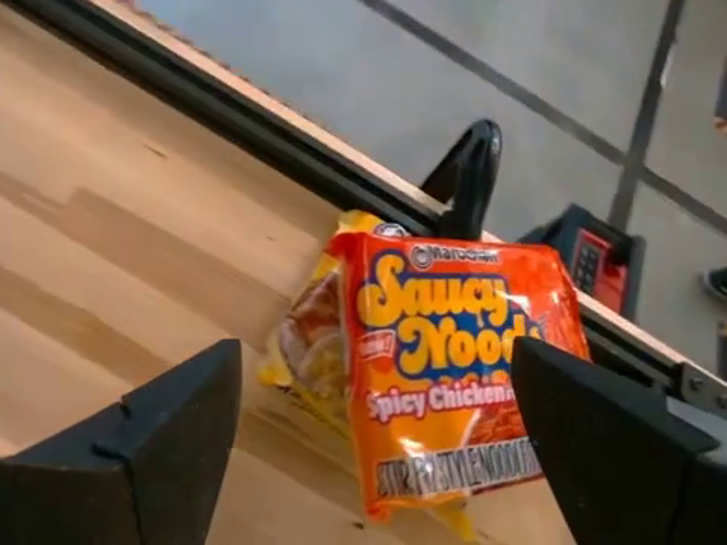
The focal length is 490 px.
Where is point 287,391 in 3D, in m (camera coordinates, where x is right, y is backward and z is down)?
(-0.036, -0.228, 0.055)

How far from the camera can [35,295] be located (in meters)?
0.220

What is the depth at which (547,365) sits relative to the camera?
3.65 inches

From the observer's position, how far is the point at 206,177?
272 mm

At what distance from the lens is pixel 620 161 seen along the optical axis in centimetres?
178.4

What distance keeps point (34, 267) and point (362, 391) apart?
168 mm

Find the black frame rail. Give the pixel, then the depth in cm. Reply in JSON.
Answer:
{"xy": [296, 152], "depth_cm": 28.1}

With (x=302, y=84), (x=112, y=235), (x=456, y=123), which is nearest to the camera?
(x=112, y=235)

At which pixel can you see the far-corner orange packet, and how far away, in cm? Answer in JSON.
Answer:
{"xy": [458, 371], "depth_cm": 20.4}

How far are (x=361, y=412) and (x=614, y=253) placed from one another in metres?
0.961

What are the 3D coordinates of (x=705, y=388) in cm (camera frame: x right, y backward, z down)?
(20.2, -30.1, 6.9)

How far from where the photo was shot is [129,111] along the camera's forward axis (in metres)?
0.271

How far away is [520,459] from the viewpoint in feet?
0.661

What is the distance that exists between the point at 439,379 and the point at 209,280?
0.418 ft

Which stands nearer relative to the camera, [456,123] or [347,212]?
[347,212]

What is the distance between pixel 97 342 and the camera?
222 millimetres

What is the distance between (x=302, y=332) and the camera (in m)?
0.216

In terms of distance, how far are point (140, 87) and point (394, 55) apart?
147.5 centimetres
